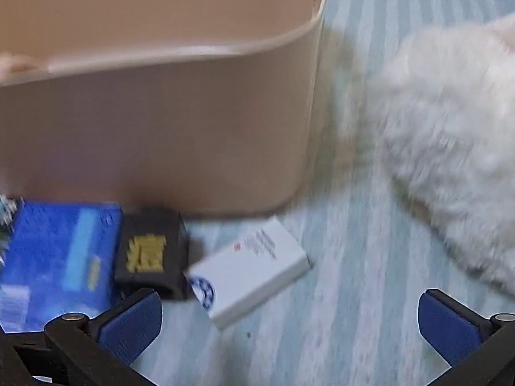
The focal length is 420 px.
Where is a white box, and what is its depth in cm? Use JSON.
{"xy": [251, 271], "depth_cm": 21.4}
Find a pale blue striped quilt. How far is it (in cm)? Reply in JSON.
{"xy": [354, 341], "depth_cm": 20.1}
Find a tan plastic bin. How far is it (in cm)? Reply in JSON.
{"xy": [119, 135], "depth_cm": 17.8}
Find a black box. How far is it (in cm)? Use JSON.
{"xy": [152, 255], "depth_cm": 20.1}
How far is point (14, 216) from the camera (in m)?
0.216
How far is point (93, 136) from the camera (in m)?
0.177
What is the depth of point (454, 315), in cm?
11.0
